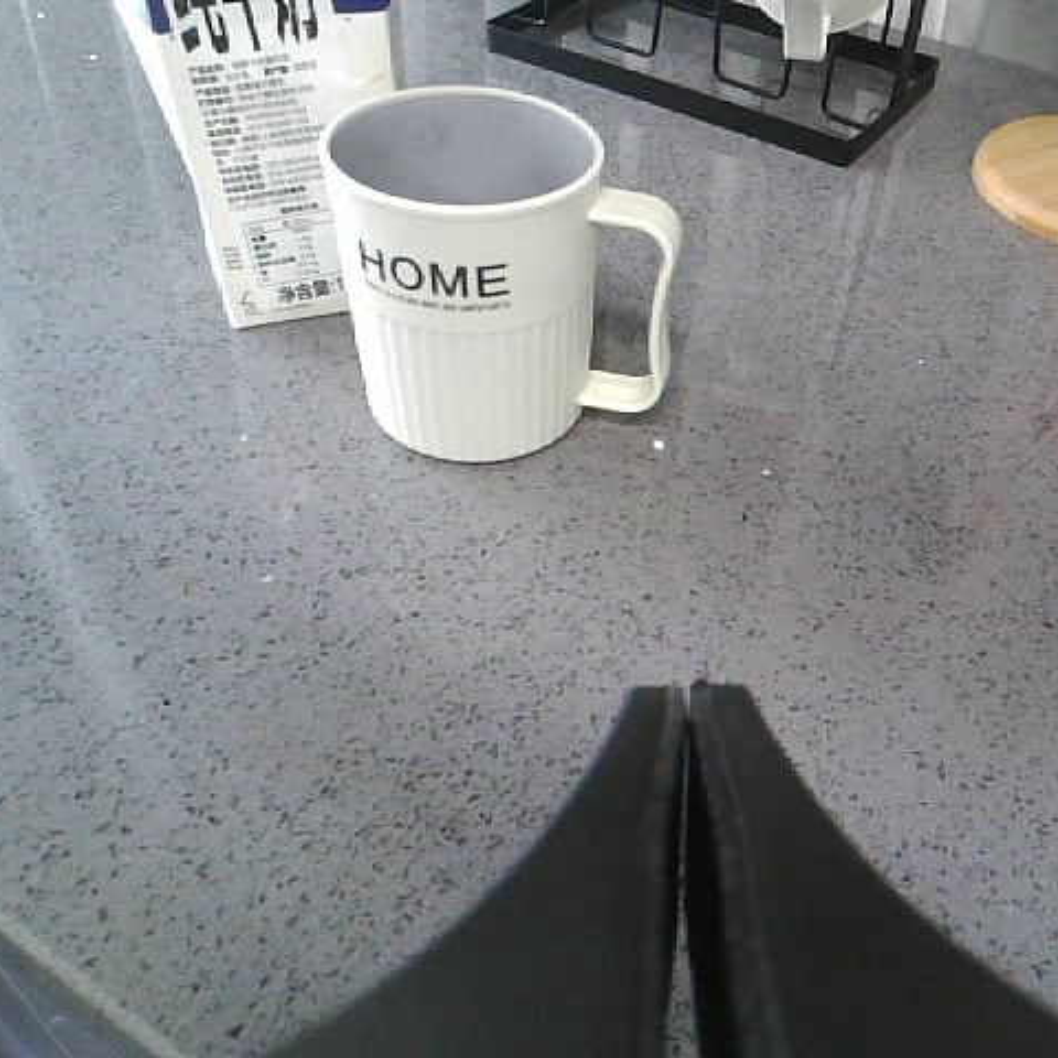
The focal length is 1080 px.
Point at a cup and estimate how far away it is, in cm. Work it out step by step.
Pixel: (505, 386)
Opposite edges: (479, 87), (549, 441)
Size in pixels = √((549 − 479)² + (441 − 87)²) = 361 px
Physical size ≈ 11.6 cm
Distance from the camera = focal length × physical size ÷ size in pixels = 1080 × 11.6 ÷ 361 = 34.7 cm
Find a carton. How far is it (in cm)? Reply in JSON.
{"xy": [245, 76], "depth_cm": 35.0}
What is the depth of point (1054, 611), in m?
0.336
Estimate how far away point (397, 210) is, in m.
0.299
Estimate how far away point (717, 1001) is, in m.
0.060
